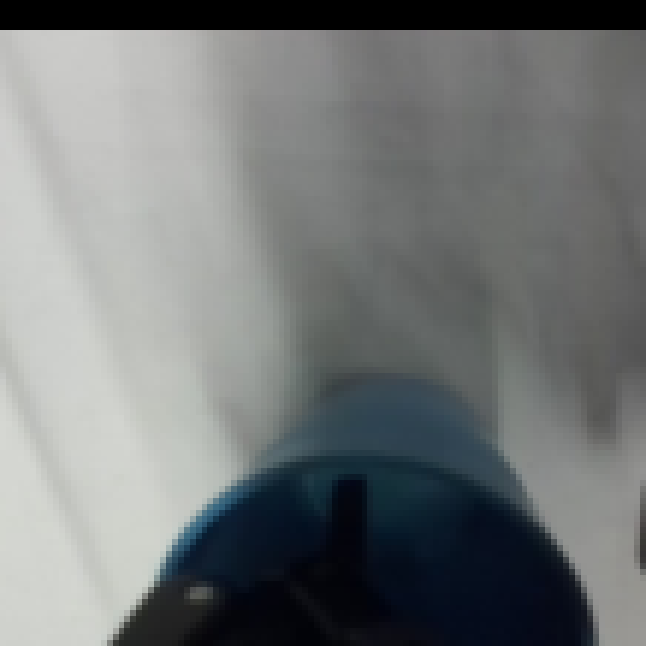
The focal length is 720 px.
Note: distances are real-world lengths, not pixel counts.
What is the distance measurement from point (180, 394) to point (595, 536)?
12.3 cm

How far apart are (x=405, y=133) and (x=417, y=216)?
2.0 cm

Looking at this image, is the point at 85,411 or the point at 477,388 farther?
the point at 85,411

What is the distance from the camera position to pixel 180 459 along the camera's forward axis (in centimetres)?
20.7

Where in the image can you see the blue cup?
(382, 536)

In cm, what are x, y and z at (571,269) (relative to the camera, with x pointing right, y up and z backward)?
(6.2, 1.3, -17.7)

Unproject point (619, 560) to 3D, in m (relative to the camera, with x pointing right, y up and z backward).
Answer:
(0.084, -0.067, -0.190)

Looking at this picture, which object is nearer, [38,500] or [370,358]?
[370,358]

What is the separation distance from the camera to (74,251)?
0.199 m

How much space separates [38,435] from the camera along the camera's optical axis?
213 mm

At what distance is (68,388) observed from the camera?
8.17 inches

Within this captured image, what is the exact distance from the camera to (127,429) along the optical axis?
0.207 metres

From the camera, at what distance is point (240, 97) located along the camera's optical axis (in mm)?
183

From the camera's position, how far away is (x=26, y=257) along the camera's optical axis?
0.661 feet

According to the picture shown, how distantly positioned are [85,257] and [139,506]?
7.3 centimetres

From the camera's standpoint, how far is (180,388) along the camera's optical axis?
202mm

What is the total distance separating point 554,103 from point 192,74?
0.086 meters
